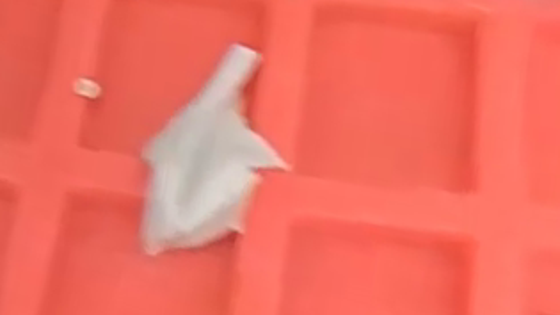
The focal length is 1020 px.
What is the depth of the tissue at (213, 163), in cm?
31.3
